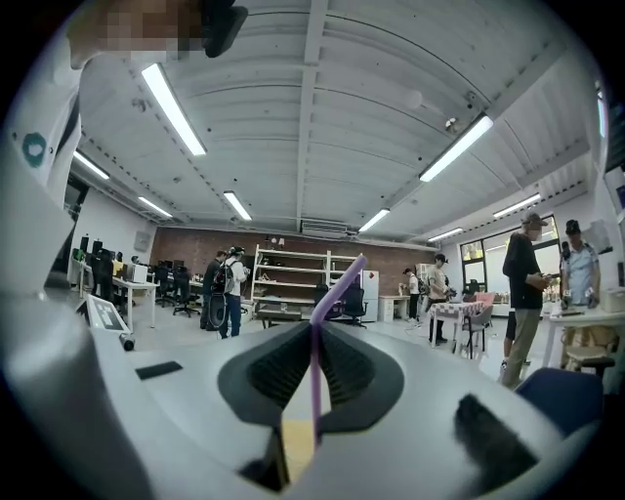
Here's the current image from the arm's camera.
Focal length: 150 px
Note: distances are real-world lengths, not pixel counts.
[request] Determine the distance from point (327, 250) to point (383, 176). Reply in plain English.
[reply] Straight line: 2.86 m.
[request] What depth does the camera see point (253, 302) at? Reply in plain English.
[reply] It's 3.80 m away.
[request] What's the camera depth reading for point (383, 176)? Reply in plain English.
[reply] Around 2.37 m.
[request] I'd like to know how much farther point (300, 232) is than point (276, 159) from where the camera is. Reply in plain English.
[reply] by 2.63 m
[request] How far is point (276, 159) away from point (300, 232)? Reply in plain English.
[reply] It comes to 2.80 m.
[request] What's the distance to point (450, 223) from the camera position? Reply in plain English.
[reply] Estimated at 3.18 m.
